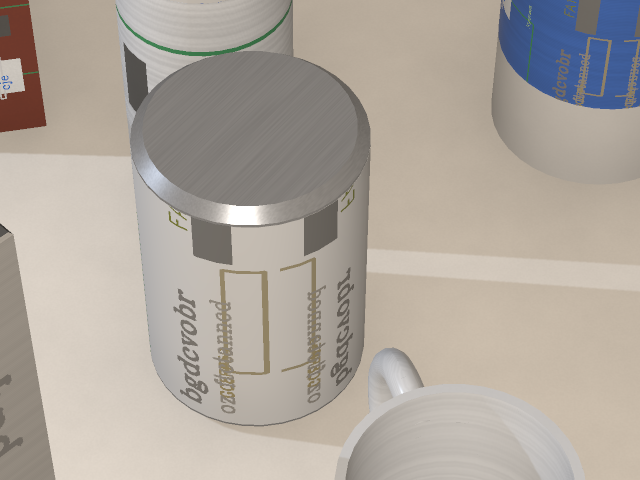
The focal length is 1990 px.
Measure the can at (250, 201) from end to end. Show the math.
True size ≈ 12.6 cm
Endpoints: (250, 51), (250, 425)
Apparent size = 425 − 51 = 374 px
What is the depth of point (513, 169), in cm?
74.8
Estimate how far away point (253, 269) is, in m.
0.603
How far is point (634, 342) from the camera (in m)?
0.694
